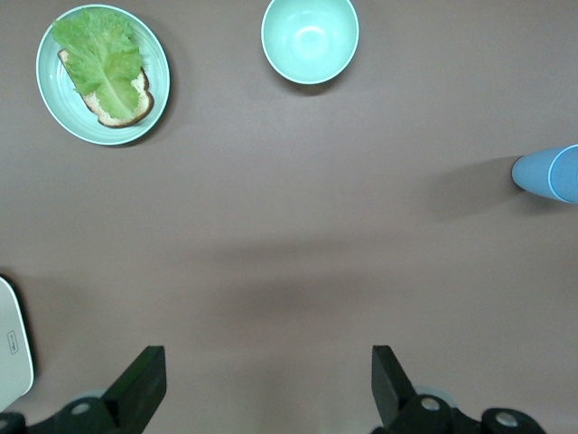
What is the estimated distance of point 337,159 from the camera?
563mm

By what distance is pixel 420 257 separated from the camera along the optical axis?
23.15 inches

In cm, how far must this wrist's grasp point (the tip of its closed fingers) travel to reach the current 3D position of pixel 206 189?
44.3

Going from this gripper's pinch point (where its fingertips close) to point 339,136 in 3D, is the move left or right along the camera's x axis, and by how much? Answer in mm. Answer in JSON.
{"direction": "right", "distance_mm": 86}

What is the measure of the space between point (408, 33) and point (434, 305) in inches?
17.44

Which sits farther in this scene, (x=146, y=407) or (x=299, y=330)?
(x=299, y=330)

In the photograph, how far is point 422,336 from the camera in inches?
24.07

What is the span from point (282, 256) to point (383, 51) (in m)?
0.361

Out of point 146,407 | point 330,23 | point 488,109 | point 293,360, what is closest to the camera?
point 146,407

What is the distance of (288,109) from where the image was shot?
0.551 meters

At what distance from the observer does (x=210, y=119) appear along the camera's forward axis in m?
0.554

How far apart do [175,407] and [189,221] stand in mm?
349

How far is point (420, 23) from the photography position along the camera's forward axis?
20.77 inches

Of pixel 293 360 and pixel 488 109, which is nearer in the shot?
pixel 488 109

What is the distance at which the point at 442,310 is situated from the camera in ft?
1.979

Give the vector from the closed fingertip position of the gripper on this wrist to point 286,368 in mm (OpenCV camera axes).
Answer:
(1, 201, 460)

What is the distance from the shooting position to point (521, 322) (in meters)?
0.606

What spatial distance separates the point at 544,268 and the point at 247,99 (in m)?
0.568

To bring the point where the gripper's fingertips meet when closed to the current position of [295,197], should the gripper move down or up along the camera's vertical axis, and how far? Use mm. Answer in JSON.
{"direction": "up", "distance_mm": 100}

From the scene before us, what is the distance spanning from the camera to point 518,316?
1.982 feet

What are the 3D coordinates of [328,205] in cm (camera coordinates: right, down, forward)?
(6.0, -2.5, 57.5)

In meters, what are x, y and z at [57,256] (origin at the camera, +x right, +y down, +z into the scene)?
(-0.401, 0.061, 0.593)

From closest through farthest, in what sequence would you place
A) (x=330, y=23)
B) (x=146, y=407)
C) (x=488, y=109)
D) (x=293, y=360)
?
(x=146, y=407) → (x=330, y=23) → (x=488, y=109) → (x=293, y=360)

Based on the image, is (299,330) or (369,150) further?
(299,330)

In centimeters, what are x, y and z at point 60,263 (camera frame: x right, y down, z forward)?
(-39.6, 7.3, 59.5)

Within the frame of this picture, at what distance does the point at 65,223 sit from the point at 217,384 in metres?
0.384

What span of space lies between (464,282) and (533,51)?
37.8 centimetres
